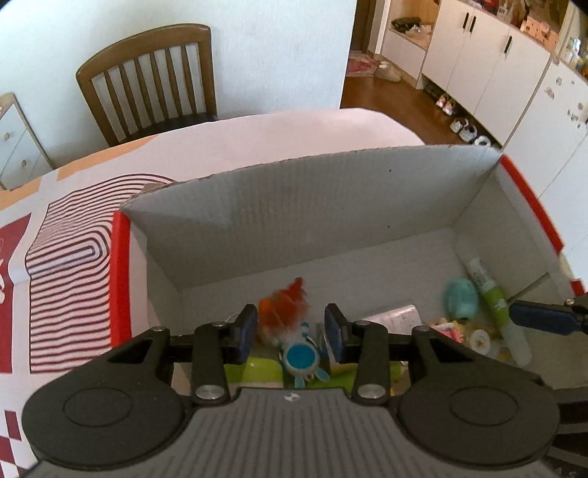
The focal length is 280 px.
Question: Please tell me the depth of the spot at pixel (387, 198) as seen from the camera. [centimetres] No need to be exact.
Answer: approximately 19 cm

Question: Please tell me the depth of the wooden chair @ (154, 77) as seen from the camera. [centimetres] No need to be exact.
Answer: approximately 72 cm

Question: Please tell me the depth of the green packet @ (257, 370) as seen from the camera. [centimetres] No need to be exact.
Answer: approximately 15 cm

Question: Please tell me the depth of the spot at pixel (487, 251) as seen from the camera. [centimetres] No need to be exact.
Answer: approximately 21 cm

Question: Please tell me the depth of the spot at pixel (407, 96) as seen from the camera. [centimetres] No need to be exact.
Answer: approximately 188 cm

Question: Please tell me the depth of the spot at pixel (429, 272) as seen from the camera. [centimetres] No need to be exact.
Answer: approximately 23 cm

